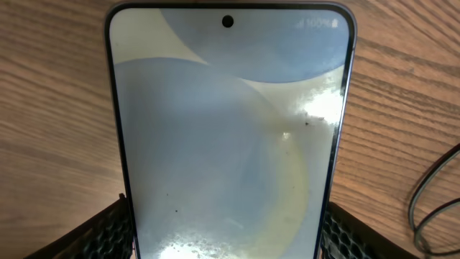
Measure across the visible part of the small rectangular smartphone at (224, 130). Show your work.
Actual size ≈ 7.4 cm
Edges: (117, 131), (339, 130)
Apparent size = √((339 − 117)² + (131 − 130)²) = 222 px
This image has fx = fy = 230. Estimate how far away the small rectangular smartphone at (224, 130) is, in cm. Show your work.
Distance from the camera = focal length × actual size ÷ apparent size = 230 × 7.4 ÷ 222 = 7.7 cm
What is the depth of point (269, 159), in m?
0.08
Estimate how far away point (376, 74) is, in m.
0.16
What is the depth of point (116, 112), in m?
0.08
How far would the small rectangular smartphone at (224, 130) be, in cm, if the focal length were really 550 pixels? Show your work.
Distance from the camera = focal length × actual size ÷ apparent size = 550 × 7.4 ÷ 222 = 18.3 cm
